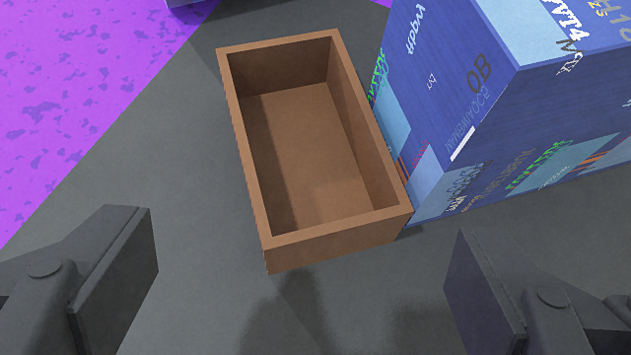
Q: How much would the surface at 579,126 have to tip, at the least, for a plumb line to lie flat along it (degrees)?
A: ~0°
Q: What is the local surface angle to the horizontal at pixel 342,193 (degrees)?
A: ~0°
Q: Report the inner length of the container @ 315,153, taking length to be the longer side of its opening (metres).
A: ~0.09 m
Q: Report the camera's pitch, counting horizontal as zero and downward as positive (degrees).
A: ~63°
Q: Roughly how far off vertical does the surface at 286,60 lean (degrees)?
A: ~0°
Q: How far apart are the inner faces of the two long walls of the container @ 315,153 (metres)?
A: ~0.05 m
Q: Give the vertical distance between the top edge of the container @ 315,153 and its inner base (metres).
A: ~0.03 m
